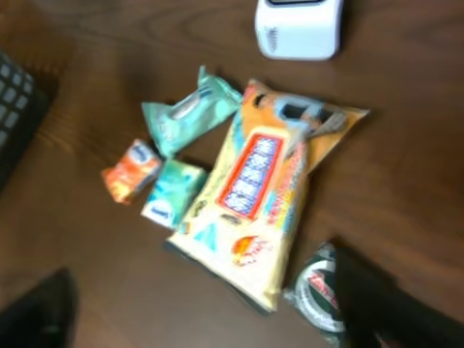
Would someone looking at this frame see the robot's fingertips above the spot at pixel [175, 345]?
yes
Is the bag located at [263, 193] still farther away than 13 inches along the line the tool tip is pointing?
no
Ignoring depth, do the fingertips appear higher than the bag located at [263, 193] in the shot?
no
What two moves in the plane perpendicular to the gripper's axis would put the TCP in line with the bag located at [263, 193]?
6.4 centimeters to the right, 6.8 centimeters down
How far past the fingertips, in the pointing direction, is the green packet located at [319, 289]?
around 12.9 centimeters
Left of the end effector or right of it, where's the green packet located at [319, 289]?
right
